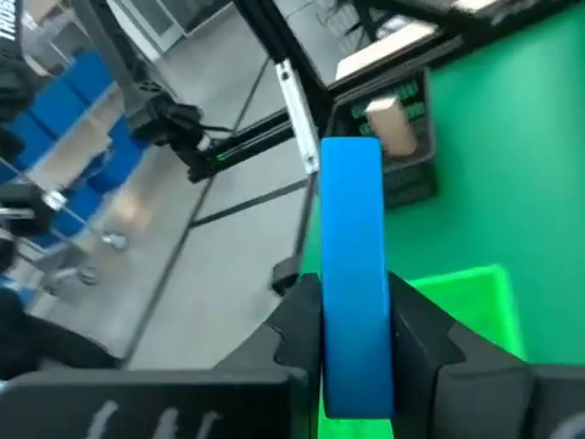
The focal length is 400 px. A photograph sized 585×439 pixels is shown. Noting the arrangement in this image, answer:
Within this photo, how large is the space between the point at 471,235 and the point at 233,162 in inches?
17.88

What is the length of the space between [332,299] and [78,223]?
11.427 ft

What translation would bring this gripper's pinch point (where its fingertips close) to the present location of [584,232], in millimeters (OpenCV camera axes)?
(182, -11, 147)

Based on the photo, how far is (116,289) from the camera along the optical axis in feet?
8.587

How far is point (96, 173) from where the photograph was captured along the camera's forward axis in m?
3.103

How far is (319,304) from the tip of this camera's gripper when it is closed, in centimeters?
2.6

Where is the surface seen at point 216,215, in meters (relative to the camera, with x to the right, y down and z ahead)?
(-0.473, -0.026, 2.469)

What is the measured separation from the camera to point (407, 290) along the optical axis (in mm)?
90

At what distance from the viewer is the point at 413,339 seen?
0.221 feet

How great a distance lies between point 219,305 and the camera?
1.829 meters

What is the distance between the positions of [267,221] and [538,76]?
1.741 meters

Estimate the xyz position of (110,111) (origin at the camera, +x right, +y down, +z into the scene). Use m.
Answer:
(-1.449, -0.858, 3.164)

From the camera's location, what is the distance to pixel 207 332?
69.07 inches

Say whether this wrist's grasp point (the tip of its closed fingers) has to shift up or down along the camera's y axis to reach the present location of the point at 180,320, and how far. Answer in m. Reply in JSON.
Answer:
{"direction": "down", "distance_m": 0.474}

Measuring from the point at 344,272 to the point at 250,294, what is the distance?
171.2 cm

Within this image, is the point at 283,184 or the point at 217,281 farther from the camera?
the point at 283,184

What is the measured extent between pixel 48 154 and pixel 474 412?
341.5 centimetres

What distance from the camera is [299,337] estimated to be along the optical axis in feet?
0.223

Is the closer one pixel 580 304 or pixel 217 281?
pixel 580 304

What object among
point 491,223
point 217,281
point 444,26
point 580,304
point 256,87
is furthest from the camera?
point 256,87

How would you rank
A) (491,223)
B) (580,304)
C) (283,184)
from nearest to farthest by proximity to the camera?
(580,304), (491,223), (283,184)

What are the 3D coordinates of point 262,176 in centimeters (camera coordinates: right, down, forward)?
(-18.2, -26.5, 242.6)

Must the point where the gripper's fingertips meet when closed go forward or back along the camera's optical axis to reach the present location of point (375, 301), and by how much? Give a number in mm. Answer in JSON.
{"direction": "back", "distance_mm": 25}

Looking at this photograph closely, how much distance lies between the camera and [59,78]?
9.476ft

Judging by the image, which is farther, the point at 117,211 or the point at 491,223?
the point at 117,211

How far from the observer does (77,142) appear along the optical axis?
3.015m

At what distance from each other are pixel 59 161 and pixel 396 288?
338.8cm
